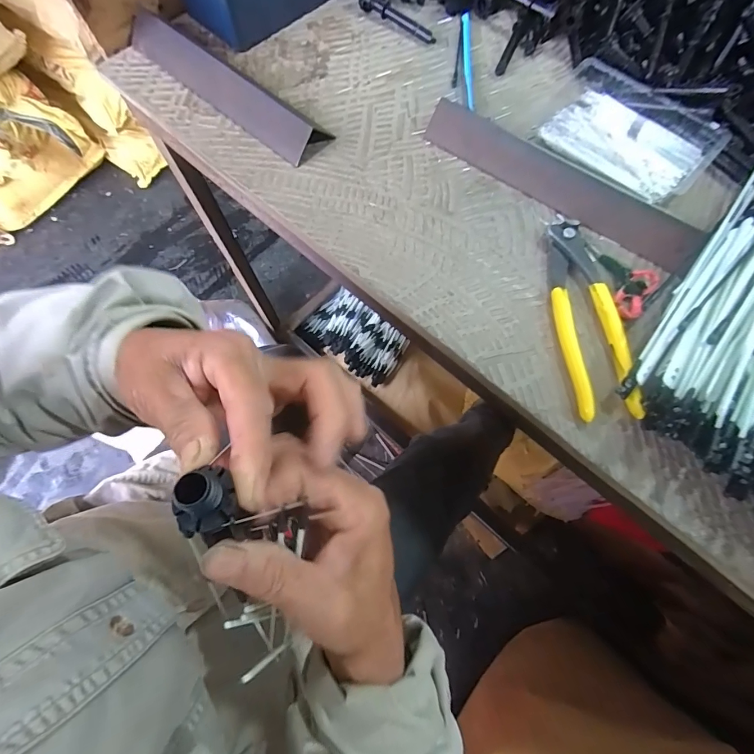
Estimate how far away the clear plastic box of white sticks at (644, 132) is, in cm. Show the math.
Edge pixels: (575, 69), (721, 149)
True size across the view ≈ 15.0 cm
Apparent size = √((721 − 575)² + (149 − 69)²) = 166 px
Focal length ≈ 400 px
Distance = focal length × true size ÷ apparent size = 400 × 15.0 ÷ 166 = 36.1 cm
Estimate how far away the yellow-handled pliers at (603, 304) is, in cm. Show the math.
Edge pixels: (576, 221), (632, 416)
True size across the view ≈ 15.6 cm
Apparent size = √((632 − 576)² + (416 − 221)²) = 203 px
Distance = focal length × true size ÷ apparent size = 400 × 15.6 ÷ 203 = 30.7 cm
